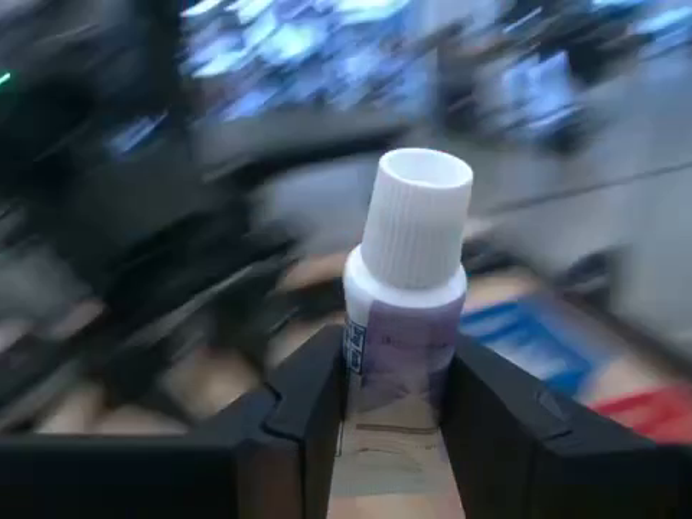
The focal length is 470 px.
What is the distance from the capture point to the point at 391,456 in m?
0.102

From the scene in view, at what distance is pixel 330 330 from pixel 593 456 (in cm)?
5.8

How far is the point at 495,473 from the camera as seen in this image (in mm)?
71

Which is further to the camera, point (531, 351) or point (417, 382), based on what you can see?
point (531, 351)

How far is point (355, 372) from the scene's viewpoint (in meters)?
0.090

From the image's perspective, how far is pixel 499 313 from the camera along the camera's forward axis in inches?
17.60

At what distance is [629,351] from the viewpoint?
428 millimetres

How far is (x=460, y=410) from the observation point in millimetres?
85

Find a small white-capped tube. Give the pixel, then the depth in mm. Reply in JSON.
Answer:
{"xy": [402, 274], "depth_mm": 80}

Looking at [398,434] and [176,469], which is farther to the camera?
[398,434]

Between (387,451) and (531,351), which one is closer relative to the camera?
(387,451)

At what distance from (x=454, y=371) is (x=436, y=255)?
2.4 centimetres

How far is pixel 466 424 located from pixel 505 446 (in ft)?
0.051

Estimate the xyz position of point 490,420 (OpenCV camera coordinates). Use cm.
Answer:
(2.3, 2.5, 7.2)

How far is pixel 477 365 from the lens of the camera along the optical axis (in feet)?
0.268

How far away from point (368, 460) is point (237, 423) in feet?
0.169

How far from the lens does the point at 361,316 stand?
8.3cm

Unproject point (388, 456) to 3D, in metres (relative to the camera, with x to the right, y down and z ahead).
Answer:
(0.009, 0.043, 0.103)
